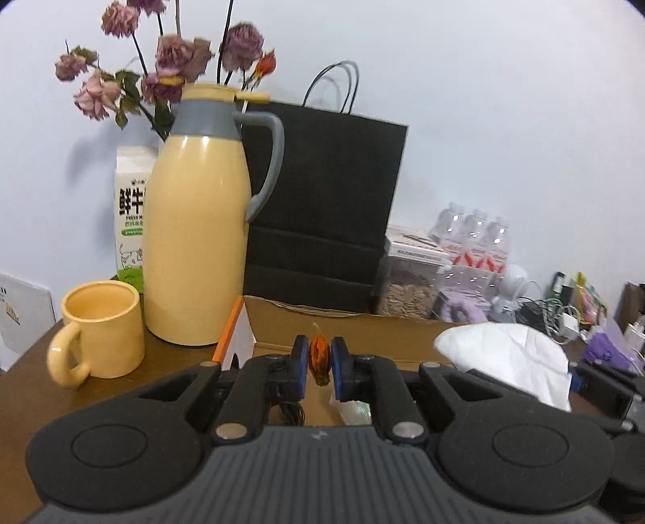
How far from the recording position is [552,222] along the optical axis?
0.599 meters

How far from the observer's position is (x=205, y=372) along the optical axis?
0.085 meters

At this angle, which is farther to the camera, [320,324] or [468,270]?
[468,270]

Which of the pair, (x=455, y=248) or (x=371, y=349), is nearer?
(x=371, y=349)

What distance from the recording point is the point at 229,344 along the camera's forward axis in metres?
0.273

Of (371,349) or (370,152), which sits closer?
(371,349)

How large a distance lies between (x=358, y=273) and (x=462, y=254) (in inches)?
9.45

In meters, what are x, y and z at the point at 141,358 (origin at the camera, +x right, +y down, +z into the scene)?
(-0.207, 0.103, 0.293)

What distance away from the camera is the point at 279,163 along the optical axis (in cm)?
31.9

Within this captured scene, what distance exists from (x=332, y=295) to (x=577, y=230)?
724 millimetres

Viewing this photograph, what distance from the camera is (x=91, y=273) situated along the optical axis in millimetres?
582

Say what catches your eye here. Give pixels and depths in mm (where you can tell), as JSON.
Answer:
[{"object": "yellow mug", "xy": [101, 331], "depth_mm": 233}, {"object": "milk carton", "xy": [131, 226], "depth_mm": 385}, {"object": "small dried orange-red rosebud", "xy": [319, 357]}, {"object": "open cardboard box", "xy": [363, 327], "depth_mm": 376}, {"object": "yellow thermos jug", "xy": [198, 242], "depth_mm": 311}, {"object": "black paper bag", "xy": [323, 206], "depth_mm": 460}]

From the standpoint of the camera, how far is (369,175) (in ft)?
1.446

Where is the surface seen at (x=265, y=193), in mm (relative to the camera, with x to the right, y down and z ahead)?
(-61, -84, 320)

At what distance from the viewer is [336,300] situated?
502 millimetres

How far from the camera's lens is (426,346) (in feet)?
1.301

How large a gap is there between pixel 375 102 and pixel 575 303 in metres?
0.764

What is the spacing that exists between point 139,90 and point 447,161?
1.993 feet
